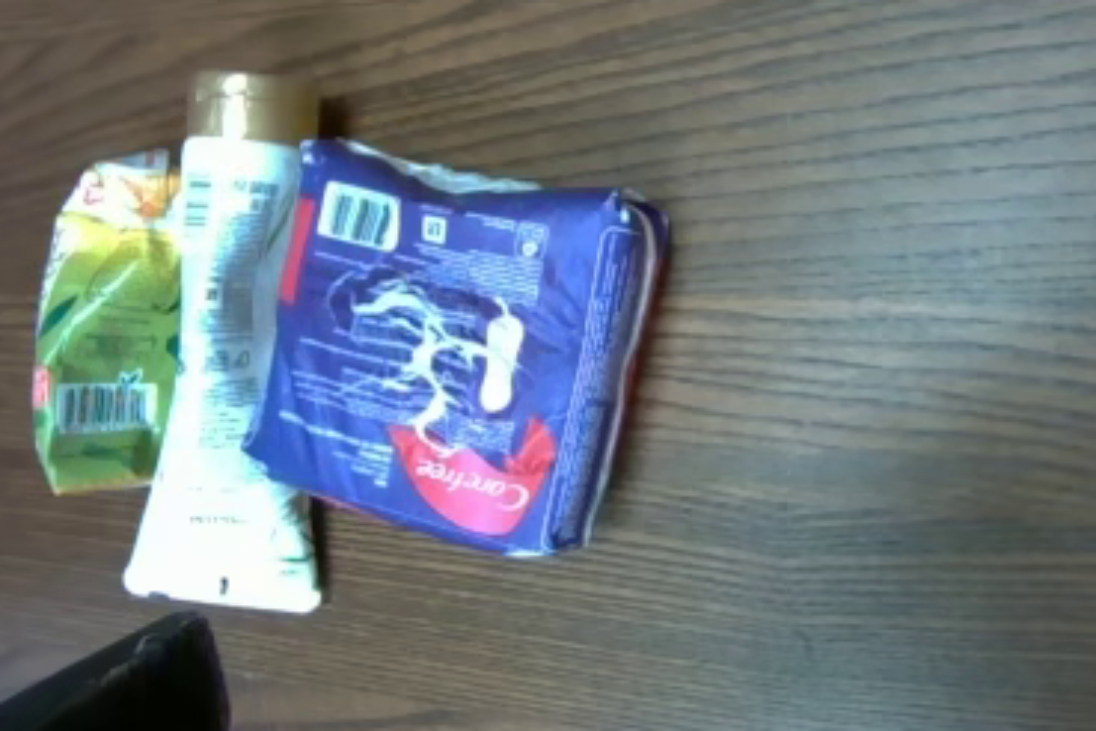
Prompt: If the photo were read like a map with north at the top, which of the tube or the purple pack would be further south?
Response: The tube

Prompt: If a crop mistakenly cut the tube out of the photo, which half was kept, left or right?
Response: Right

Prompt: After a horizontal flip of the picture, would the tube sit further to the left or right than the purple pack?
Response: Right

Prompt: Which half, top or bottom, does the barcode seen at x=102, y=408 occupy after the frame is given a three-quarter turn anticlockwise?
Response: Top

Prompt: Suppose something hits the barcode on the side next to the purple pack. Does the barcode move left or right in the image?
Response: Left

